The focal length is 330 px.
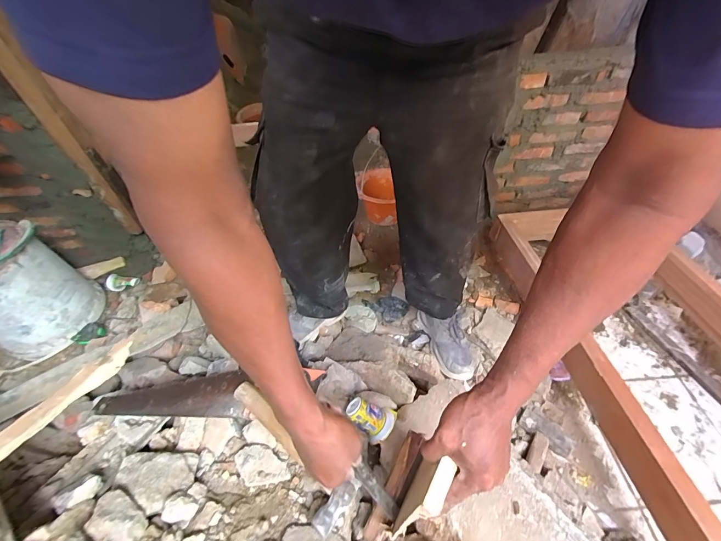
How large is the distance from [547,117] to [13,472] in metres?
1.64

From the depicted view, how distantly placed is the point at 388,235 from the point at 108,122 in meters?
1.22

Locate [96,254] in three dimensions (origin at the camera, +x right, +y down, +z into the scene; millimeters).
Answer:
(-1058, -65, 1317)

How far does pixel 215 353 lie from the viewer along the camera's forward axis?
0.86 metres

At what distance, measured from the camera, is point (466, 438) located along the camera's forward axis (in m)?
0.34

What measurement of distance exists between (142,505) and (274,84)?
671 mm

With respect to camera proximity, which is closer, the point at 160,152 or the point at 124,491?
the point at 160,152

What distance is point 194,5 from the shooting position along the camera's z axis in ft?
0.55

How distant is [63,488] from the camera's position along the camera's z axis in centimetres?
57.0

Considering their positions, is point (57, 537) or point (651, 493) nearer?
point (57, 537)

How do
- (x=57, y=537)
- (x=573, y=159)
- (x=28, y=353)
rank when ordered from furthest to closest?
(x=573, y=159)
(x=28, y=353)
(x=57, y=537)

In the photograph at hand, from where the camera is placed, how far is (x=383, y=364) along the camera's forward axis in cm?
74.2

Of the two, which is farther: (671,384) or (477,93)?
(671,384)

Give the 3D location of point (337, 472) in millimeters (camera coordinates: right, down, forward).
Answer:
(-26, 231, 375)

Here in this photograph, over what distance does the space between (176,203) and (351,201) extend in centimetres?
53.9

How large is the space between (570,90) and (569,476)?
3.626 ft

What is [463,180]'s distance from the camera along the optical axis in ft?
2.00

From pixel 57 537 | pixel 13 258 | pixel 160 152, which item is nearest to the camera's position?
pixel 160 152

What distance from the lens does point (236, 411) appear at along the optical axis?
63.9 cm

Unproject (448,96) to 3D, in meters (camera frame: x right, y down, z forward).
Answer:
(0.137, -0.270, 0.511)

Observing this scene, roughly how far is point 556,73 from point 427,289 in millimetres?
780

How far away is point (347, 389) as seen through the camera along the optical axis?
0.72 metres

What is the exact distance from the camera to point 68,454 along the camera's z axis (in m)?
0.69
